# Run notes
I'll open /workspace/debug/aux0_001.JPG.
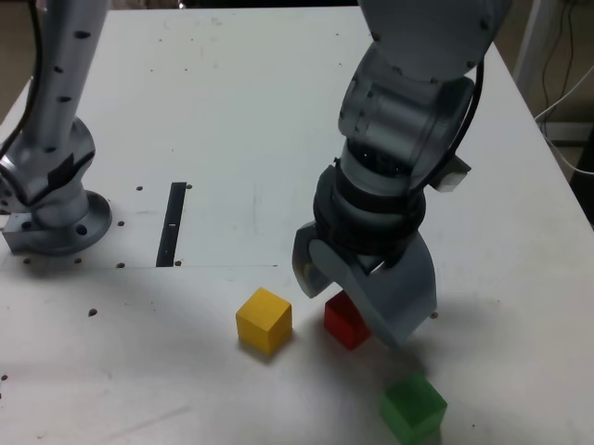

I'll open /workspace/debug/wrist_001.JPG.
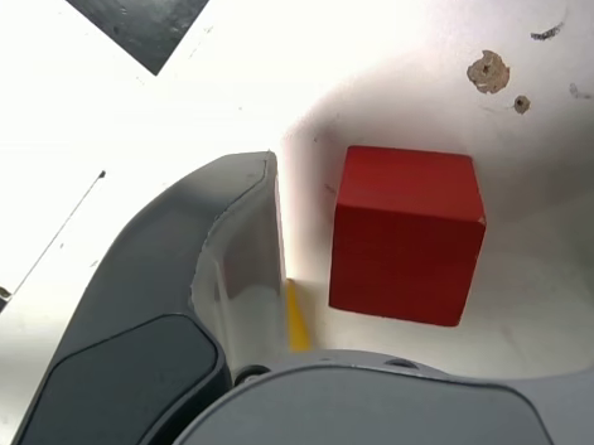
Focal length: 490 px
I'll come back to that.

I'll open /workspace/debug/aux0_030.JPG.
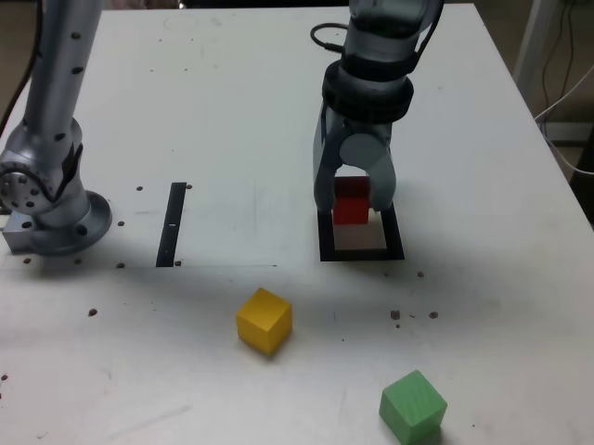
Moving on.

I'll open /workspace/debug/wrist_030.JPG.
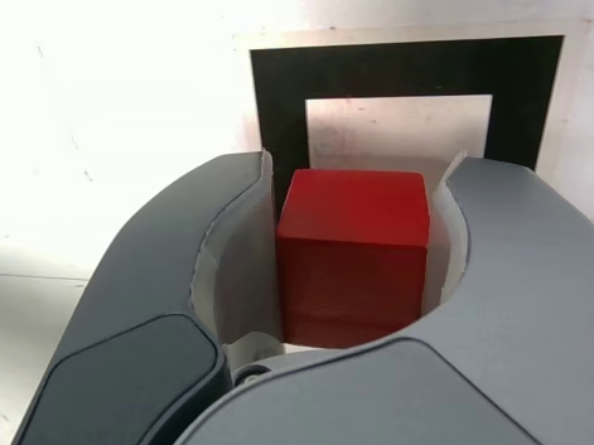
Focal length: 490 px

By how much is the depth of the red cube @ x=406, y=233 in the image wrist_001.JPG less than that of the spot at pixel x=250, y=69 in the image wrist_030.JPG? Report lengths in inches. 1.2in.
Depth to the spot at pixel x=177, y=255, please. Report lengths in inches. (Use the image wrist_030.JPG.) 3.4in.
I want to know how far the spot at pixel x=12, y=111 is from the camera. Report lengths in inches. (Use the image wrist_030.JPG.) 7.5in.
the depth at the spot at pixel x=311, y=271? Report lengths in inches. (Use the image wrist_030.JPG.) 4.9in.
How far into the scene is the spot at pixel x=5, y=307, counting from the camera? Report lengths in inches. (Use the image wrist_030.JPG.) 10.4in.
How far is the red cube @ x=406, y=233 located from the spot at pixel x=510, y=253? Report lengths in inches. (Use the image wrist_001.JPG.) 2.5in.
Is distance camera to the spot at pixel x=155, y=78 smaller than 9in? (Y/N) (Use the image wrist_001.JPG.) Y.
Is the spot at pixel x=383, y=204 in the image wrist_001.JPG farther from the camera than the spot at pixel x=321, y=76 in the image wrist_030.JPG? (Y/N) N.
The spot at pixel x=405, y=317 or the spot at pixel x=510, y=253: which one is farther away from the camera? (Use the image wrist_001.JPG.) The spot at pixel x=510, y=253.
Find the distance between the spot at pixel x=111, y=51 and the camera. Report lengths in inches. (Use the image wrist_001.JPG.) 6.5in.
